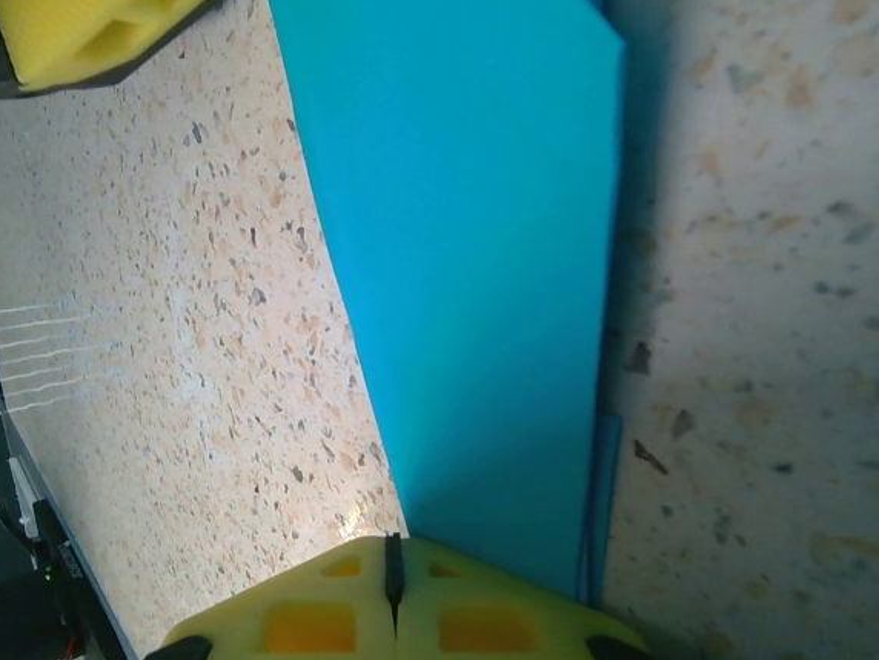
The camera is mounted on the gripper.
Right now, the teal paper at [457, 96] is 6.8cm from the gripper tips.
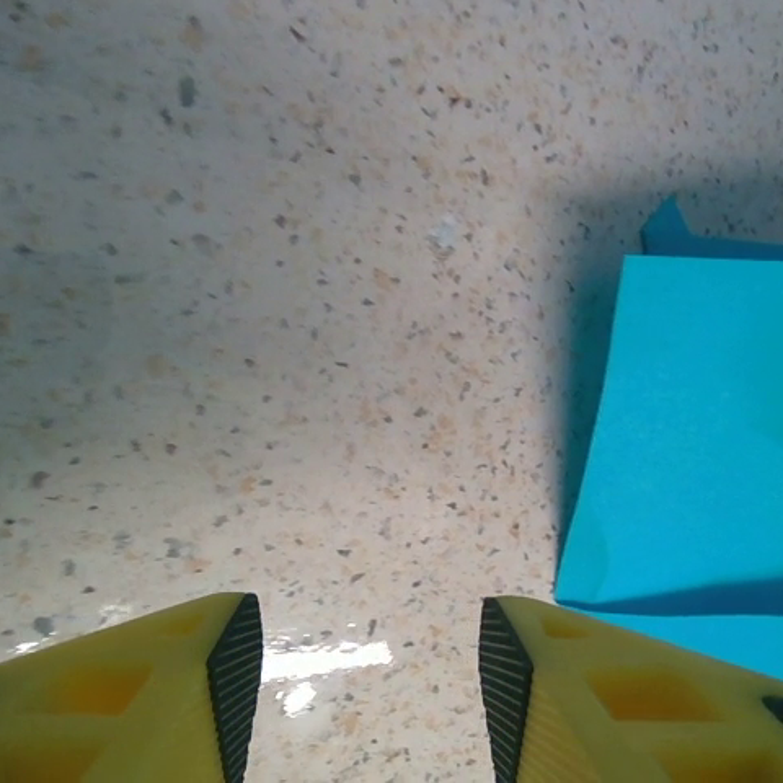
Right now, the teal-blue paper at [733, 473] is 13.1cm from the gripper tips.
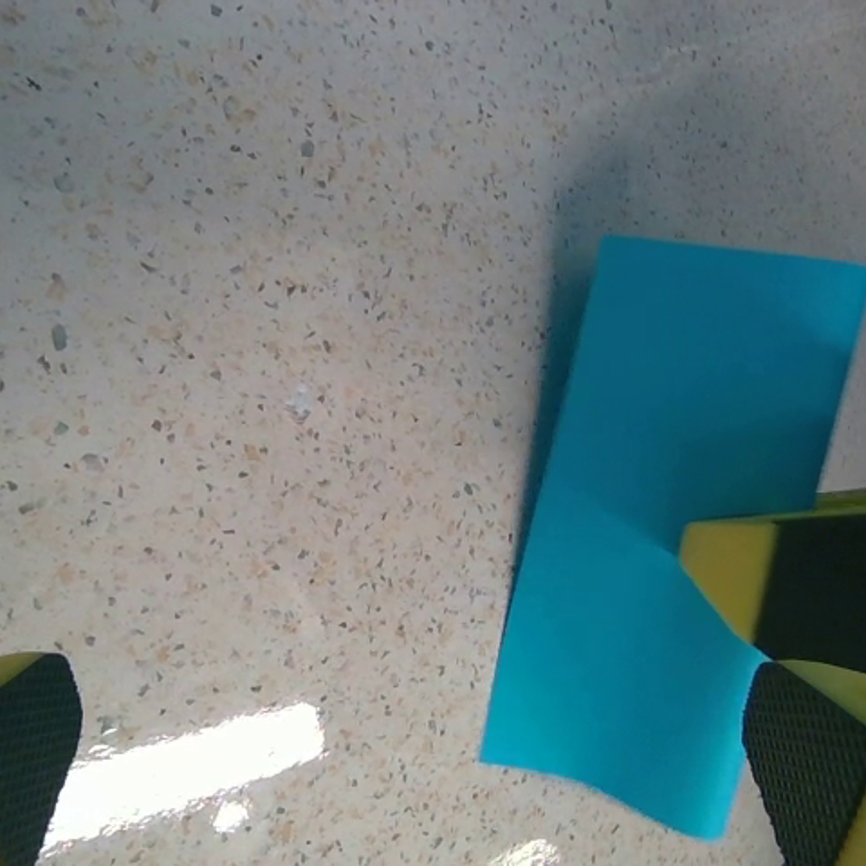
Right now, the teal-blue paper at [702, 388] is 18.2cm from the gripper tips.
